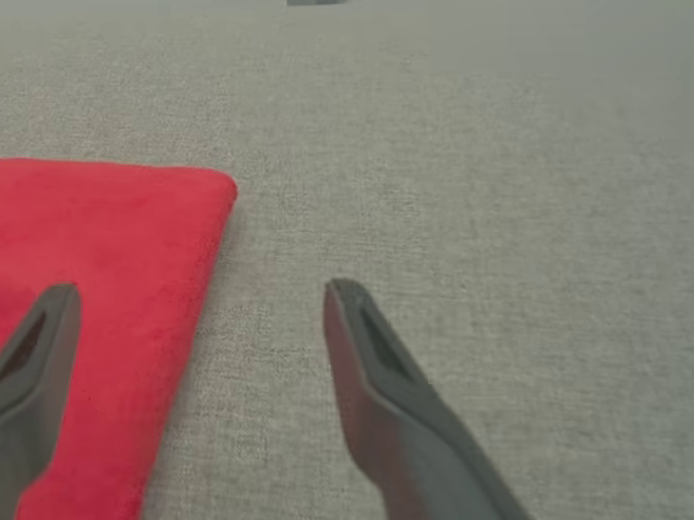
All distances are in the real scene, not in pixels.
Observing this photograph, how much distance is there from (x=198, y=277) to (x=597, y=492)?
11.3 centimetres

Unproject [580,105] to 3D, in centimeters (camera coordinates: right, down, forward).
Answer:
(9.3, -6.3, 27.5)

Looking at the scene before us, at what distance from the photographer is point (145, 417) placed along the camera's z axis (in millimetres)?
144

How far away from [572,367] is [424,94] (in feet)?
0.468

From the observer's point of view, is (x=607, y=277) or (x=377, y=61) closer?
(x=607, y=277)

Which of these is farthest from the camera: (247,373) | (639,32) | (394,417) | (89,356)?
(639,32)

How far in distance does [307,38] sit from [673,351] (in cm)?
22.2

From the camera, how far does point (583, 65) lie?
300mm

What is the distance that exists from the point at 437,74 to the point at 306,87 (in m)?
0.059

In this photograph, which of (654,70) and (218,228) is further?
(654,70)

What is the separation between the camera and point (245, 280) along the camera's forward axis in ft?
0.640

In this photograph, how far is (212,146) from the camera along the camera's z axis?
24.6cm

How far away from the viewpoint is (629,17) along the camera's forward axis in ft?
1.106

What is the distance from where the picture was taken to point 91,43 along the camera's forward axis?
0.320 metres

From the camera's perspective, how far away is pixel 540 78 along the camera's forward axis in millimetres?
290

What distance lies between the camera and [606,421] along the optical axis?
0.173 meters

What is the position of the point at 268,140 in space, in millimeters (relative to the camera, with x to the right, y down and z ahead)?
(-32, -50, 250)

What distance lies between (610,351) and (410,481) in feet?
0.419

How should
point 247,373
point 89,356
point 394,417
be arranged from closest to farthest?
point 394,417 < point 89,356 < point 247,373

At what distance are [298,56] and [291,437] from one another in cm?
20.9

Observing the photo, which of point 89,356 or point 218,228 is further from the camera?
point 218,228

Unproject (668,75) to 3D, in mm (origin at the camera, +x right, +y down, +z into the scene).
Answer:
(135, -80, 296)

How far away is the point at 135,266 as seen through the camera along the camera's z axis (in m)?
0.170
